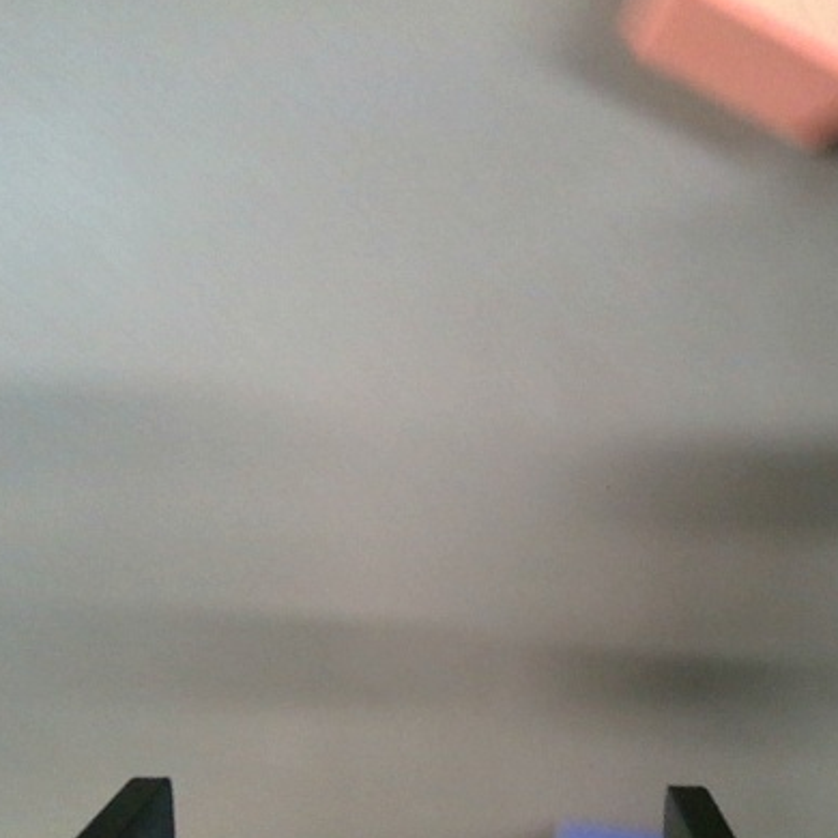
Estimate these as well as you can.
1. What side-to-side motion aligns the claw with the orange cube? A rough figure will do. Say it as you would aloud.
right by four inches
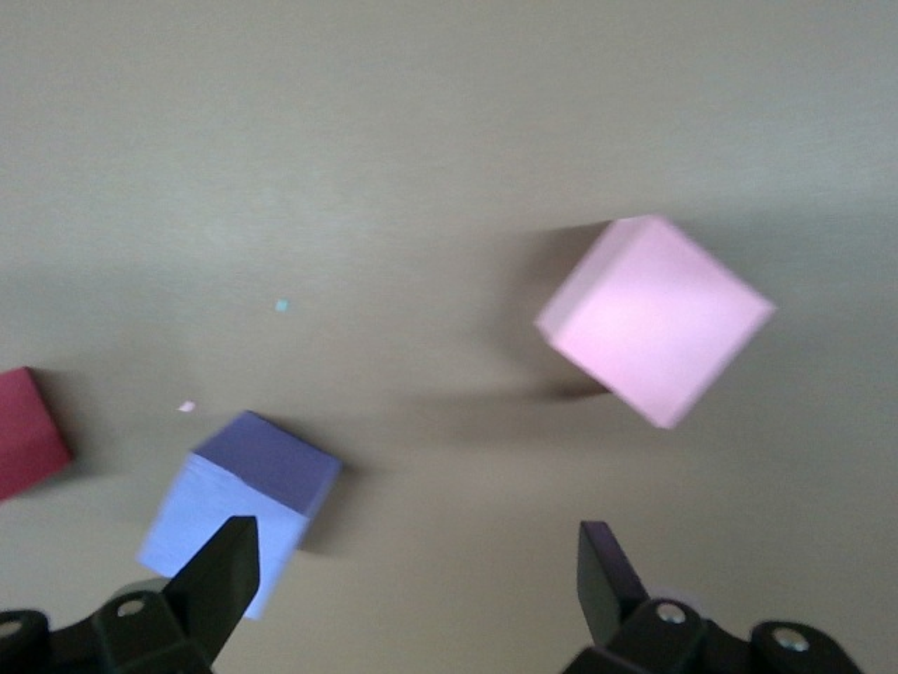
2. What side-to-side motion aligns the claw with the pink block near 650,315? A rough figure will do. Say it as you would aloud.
right by three inches
